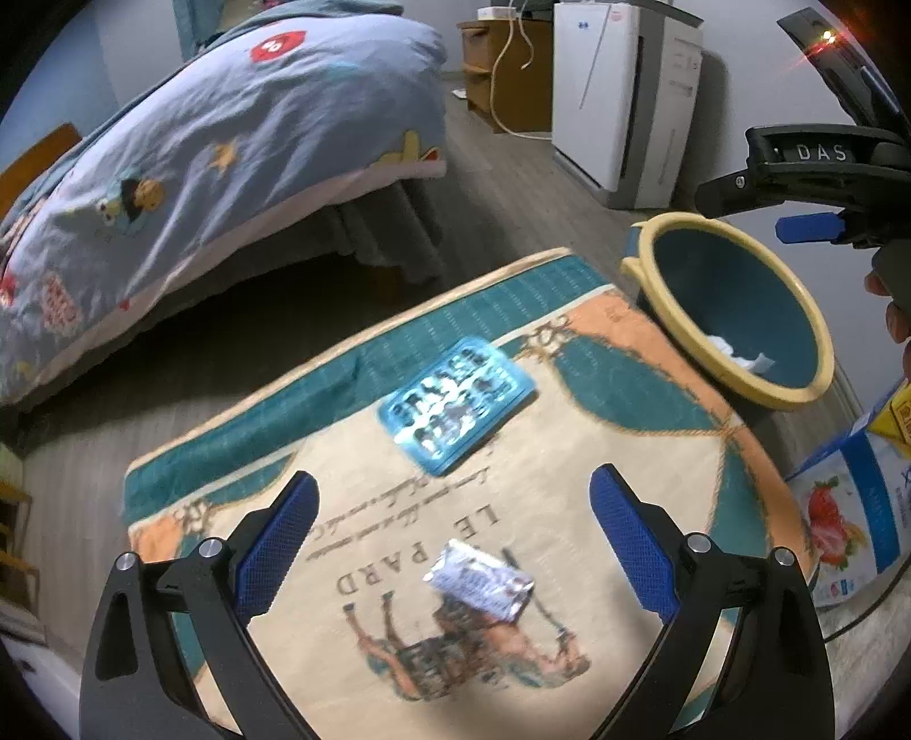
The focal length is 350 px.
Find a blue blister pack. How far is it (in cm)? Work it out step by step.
Location: (460, 397)
Opposite edges: (402, 447), (503, 353)
Span in the image = √((503 − 402)² + (447 − 353)²) = 138 px
Real span ≈ 9.8 cm
Distance from the camera = focal length × real span ÷ span in the image = 350 × 9.8 ÷ 138 = 24.9 cm
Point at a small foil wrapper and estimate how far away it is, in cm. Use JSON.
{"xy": [472, 576], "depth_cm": 17.8}
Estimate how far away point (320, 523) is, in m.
0.208
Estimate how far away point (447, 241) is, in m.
0.726
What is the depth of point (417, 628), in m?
0.170
